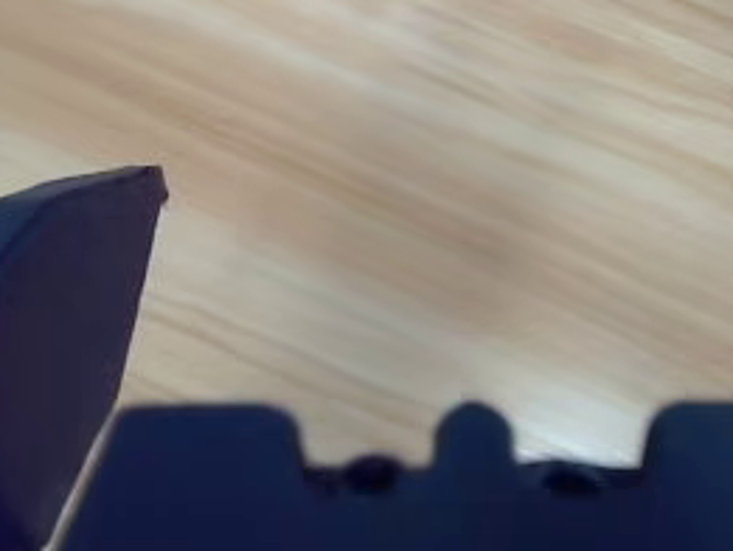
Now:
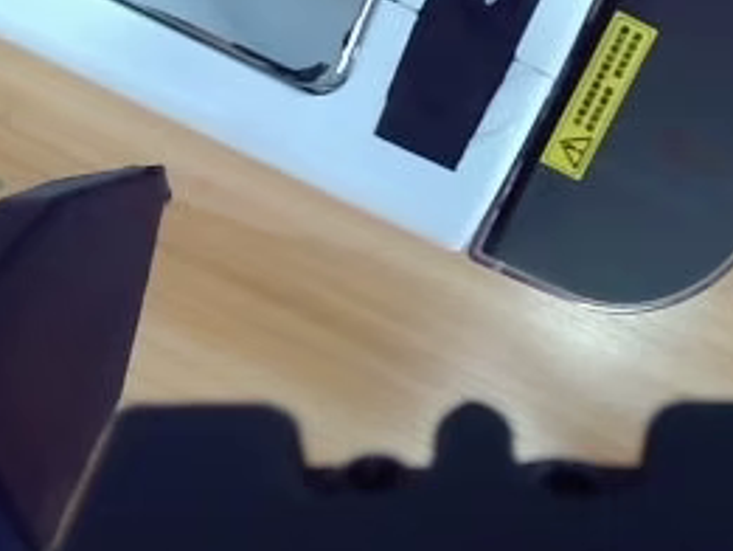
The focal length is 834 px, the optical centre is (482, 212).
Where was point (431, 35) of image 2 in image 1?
out of view
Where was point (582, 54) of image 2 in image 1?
out of view
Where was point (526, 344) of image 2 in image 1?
[336, 104]
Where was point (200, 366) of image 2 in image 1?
out of view
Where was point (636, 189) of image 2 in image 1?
out of view
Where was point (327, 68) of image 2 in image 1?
out of view
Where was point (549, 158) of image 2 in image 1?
out of view
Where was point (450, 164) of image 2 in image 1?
out of view
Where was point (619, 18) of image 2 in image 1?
out of view
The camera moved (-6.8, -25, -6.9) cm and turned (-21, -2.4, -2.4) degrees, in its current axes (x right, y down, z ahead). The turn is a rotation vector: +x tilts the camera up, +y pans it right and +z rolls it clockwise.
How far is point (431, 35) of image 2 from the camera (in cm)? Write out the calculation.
In image 1: out of view, so can't triangulate
Depth by eye ≈ 17.0 cm
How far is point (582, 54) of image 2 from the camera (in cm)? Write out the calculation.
In image 1: out of view, so can't triangulate
Depth by eye ≈ 22.2 cm
